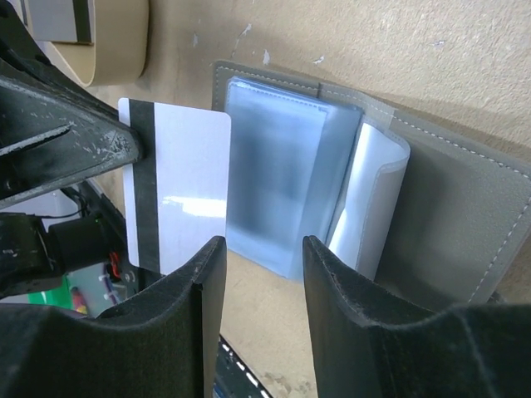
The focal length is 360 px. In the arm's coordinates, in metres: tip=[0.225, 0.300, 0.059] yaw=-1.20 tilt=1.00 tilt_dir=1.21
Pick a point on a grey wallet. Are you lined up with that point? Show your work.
Grey wallet: pixel (474, 195)
Going straight down, the gripper lands at: (323, 222)
Gap right in the image ≈ 0.061 m
Gap up in the image ≈ 0.024 m
Image right, in the arm's axes = (cos(yaw), sin(yaw)) = (cos(-1.20), sin(-1.20)) = (0.362, -0.932)
Image up, in the arm's axes = (-sin(yaw), cos(yaw)) = (0.932, 0.362)
Move = gap right · image right + gap up · image up = 0.061 · (0.362, -0.932) + 0.024 · (0.932, 0.362) = (0.044, -0.048) m
New position = tip + move = (0.225, 0.300) + (0.044, -0.048) = (0.269, 0.252) m
Length of the move = √(0.044² + (-0.048)²) = 0.065 m
Lined up (within 0.02 m)? 0.065 ≥ 0.02, so no
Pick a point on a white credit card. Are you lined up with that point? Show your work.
White credit card: pixel (194, 130)
Going straight down, the gripper lands at: (323, 222)
Gap right in the image ≈ -0.029 m
Gap up in the image ≈ 0.044 m
Image right, in the arm's axes = (cos(yaw), sin(yaw)) = (cos(-1.20), sin(-1.20)) = (0.362, -0.932)
Image up, in the arm's axes = (-sin(yaw), cos(yaw)) = (0.932, 0.362)
Move = gap right · image right + gap up · image up = -0.029 · (0.362, -0.932) + 0.044 · (0.932, 0.362) = (0.031, 0.043) m
New position = tip + move = (0.225, 0.300) + (0.031, 0.043) = (0.256, 0.343) m
Length of the move = √(0.031² + 0.043²) = 0.053 m
Lined up (within 0.02 m)? 0.053 ≥ 0.02, so no
